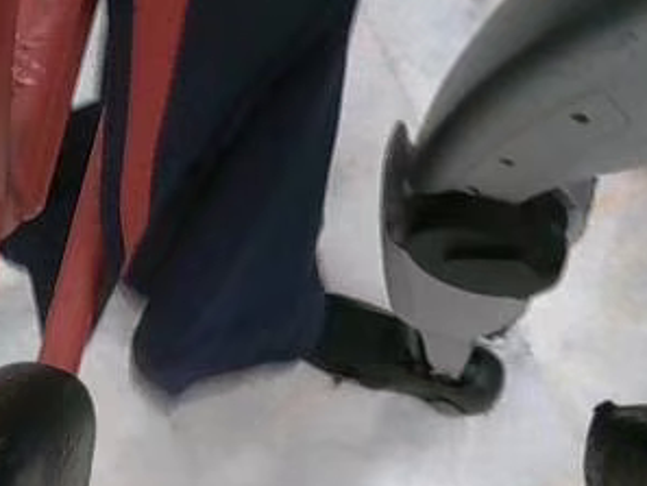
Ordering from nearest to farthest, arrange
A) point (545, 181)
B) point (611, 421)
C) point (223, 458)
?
point (611, 421), point (545, 181), point (223, 458)

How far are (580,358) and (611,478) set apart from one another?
2.391ft

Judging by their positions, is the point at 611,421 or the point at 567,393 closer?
the point at 611,421

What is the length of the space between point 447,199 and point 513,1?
0.337ft

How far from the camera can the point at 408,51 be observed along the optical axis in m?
0.89

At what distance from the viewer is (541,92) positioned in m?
0.34

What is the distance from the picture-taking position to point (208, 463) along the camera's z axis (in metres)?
0.70

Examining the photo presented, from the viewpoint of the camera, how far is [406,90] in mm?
872

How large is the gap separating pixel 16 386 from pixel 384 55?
827mm

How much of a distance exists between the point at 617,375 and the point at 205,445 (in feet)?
1.22

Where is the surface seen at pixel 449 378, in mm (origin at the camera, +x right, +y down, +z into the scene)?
(101, 110, 710)

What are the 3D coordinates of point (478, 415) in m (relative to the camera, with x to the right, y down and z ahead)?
(0.129, 0.145, 0.737)

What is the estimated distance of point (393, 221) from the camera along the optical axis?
18.19 inches

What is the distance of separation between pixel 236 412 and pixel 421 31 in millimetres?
428

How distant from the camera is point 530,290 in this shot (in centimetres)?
45.5

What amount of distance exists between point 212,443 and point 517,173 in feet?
1.34

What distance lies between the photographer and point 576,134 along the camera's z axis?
0.35 meters

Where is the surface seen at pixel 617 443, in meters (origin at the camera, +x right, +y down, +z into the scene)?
(0.032, 0.022, 0.097)

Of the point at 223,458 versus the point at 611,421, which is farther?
the point at 223,458

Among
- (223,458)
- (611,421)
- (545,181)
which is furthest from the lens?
(223,458)

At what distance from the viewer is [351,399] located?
0.74 m

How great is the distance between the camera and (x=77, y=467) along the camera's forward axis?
0.306 feet
